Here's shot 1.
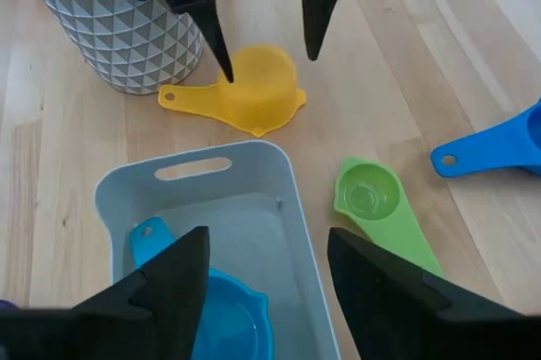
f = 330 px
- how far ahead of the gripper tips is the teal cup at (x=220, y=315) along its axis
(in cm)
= 10.5
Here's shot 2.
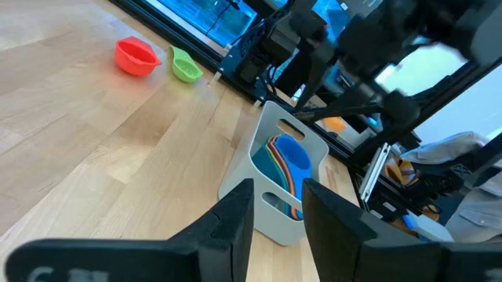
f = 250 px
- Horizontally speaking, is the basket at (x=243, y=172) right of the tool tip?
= No.
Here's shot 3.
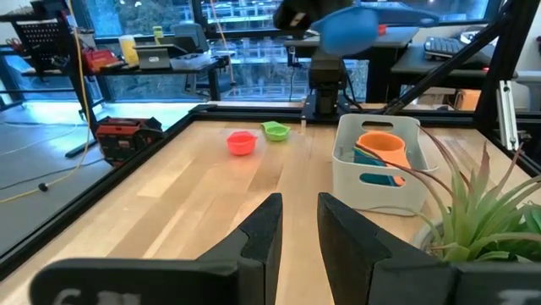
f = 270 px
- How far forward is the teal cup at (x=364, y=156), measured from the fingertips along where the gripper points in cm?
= 31.8
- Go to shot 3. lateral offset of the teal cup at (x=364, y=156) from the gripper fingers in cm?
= right 13.6
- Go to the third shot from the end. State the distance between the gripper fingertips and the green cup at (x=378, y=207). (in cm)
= 19.1
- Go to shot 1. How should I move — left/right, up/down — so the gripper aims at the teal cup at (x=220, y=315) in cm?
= left 2.9; down 12.9
